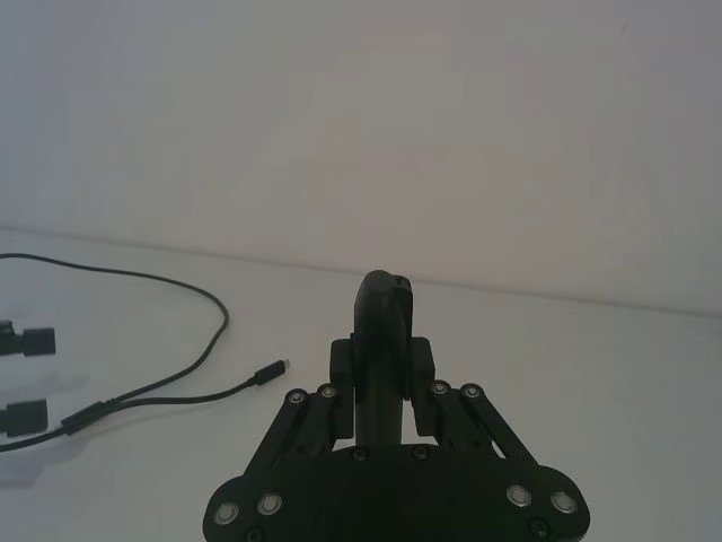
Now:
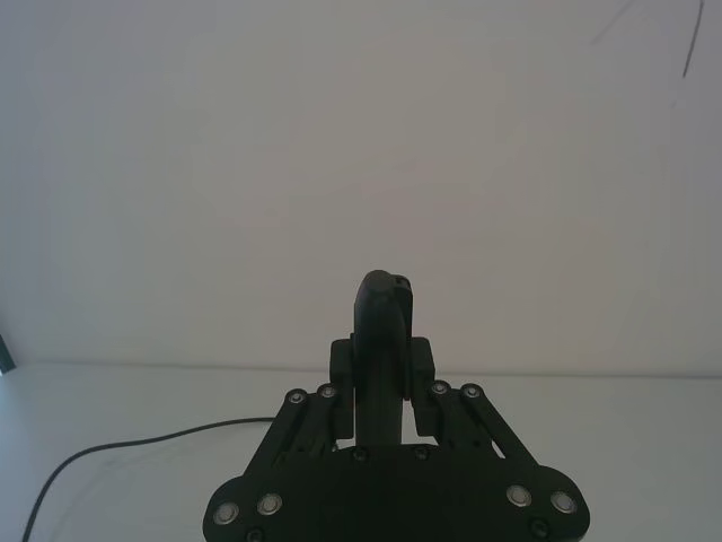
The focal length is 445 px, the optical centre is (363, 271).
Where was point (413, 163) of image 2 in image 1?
[368, 43]
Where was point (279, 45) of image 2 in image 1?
out of view
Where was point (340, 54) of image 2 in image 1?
out of view
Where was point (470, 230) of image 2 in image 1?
[415, 126]
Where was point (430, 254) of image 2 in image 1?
[373, 146]
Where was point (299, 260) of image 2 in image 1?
[241, 134]
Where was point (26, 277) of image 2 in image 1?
out of view
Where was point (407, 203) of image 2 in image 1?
[357, 87]
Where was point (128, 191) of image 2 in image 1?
[60, 26]
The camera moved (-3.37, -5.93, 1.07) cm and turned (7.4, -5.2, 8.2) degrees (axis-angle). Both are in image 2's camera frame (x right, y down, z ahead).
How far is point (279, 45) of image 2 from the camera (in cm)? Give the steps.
Match in image 1: out of view, so can't triangulate
Estimated depth ~ 41.9 cm
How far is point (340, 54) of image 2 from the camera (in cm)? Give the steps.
Match in image 1: out of view, so can't triangulate
Estimated depth ~ 41.5 cm
